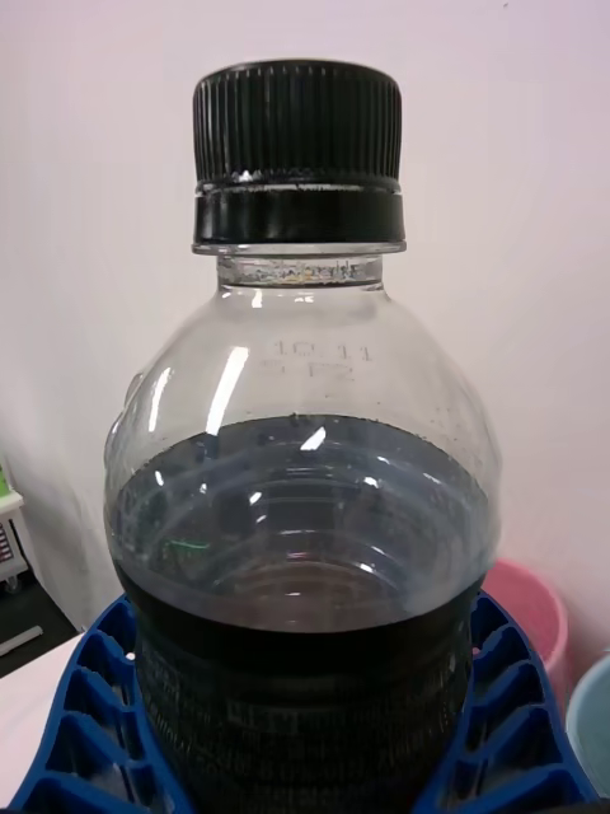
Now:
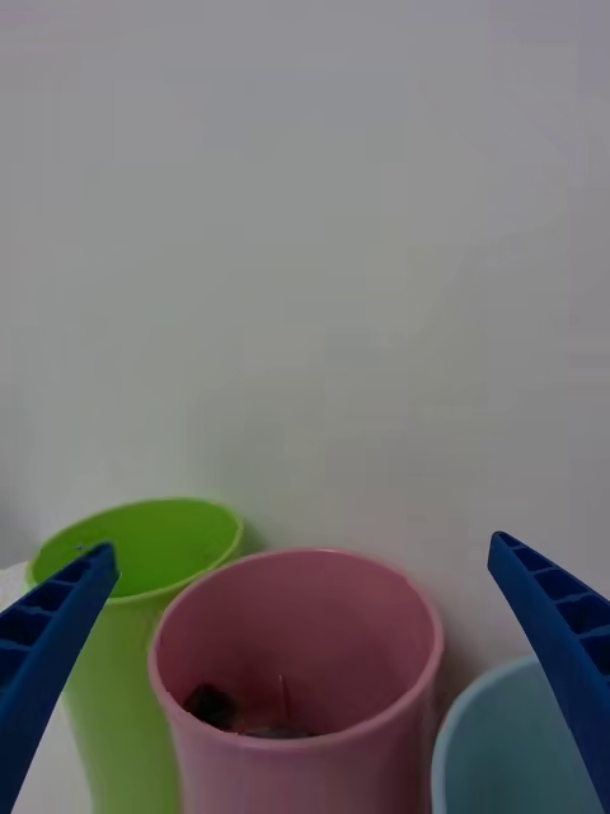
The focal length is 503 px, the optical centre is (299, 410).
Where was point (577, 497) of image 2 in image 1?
out of view
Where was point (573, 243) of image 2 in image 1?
out of view
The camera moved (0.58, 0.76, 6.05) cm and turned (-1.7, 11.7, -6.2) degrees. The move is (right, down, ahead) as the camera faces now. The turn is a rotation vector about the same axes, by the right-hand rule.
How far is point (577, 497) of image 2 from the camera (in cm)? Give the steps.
Same point in image 1: out of view, so can't triangulate
Depth by eye ≈ 26.8 cm
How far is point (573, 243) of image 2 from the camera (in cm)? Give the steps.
Same point in image 1: out of view, so can't triangulate
Depth by eye ≈ 24.3 cm
